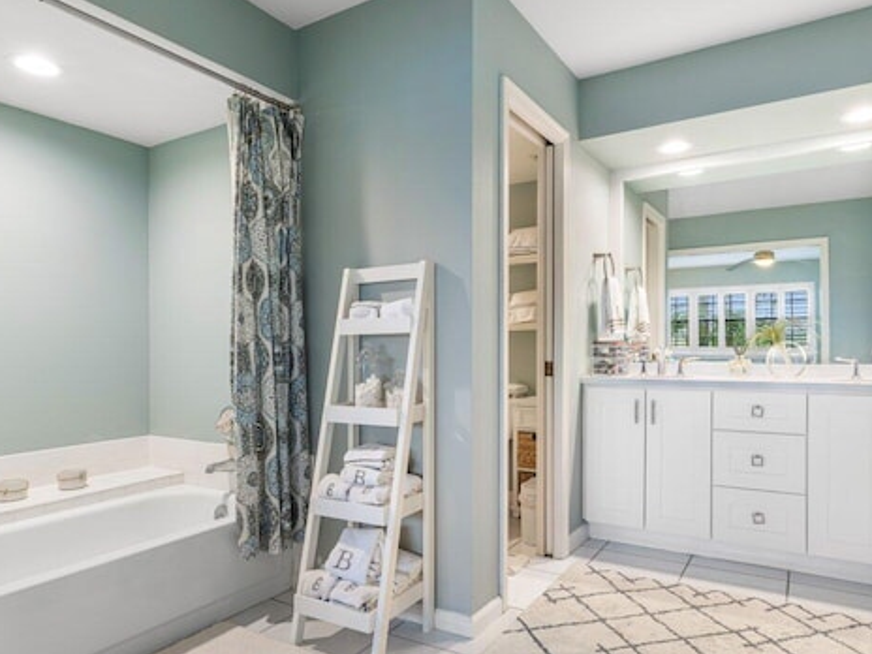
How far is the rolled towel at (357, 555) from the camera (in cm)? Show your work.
Edge pixels: (324, 562), (382, 561)
Real size ≈ 21.9 cm
Apparent size = √((382 − 324)² + (562 − 561)²) = 58 px
Focal length ≈ 580 px
Distance = focal length × real size ÷ apparent size = 580 × 21.9 ÷ 58 = 219.0 cm
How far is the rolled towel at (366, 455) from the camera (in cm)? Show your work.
Edge pixels: (345, 452), (395, 457)
Real size ≈ 19.3 cm
Apparent size = √((395 − 345)² + (457 − 452)²) = 50 px
Distance = focal length × real size ÷ apparent size = 580 × 19.3 ÷ 50 = 223.9 cm
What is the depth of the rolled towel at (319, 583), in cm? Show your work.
Edge pixels: (304, 576), (333, 591)
Real size ≈ 12.4 cm
Apparent size = √((333 − 304)² + (591 − 576)²) = 33 px
Distance = focal length × real size ÷ apparent size = 580 × 12.4 ÷ 33 = 217.9 cm
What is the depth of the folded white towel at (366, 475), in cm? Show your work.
Edge pixels: (340, 472), (391, 478)
Real size ≈ 19.7 cm
Apparent size = √((391 − 340)² + (478 − 472)²) = 51 px
Distance = focal length × real size ÷ apparent size = 580 × 19.7 ÷ 51 = 224.0 cm
